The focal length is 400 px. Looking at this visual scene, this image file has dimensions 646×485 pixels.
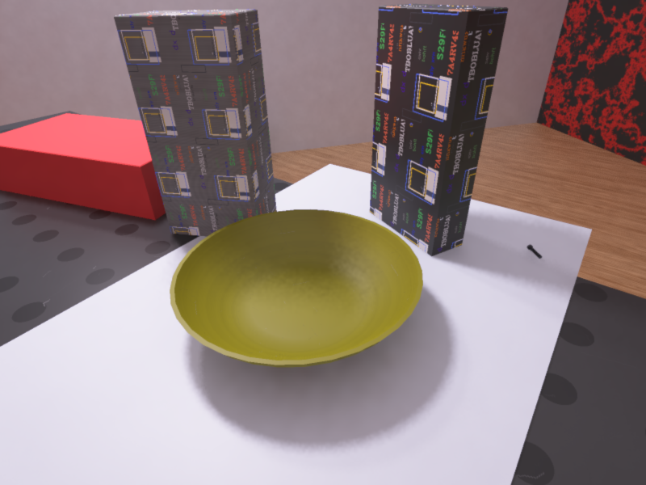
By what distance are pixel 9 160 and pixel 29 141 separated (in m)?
0.03

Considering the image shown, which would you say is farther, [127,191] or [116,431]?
[127,191]

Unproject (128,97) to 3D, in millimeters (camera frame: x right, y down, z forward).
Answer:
(-1209, -902, 2504)

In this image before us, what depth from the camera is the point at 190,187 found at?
36.2 cm

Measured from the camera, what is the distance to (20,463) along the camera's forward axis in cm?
20.7

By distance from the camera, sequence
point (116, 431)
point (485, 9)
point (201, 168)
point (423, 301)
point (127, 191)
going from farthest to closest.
point (127, 191) > point (201, 168) > point (423, 301) > point (485, 9) > point (116, 431)

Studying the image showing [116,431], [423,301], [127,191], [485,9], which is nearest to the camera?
[116,431]

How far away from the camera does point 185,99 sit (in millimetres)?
319

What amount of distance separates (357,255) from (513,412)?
158mm

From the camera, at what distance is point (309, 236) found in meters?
0.35

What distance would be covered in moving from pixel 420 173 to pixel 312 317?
14.9cm

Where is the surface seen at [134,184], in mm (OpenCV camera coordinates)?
(-189, -58, 404)

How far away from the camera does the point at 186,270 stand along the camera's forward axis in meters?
0.29

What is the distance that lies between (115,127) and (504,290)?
1.558 feet

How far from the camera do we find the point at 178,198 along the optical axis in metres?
0.37

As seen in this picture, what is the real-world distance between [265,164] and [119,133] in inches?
8.54

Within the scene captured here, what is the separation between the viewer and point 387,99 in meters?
0.34

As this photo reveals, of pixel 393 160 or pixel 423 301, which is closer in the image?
pixel 423 301

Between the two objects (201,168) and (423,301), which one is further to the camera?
(201,168)

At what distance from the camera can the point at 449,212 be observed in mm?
335

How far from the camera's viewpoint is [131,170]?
0.40m

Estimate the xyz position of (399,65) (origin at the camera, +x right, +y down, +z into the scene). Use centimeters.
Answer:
(6.1, -14.0, 32.0)

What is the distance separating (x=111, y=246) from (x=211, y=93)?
178 millimetres
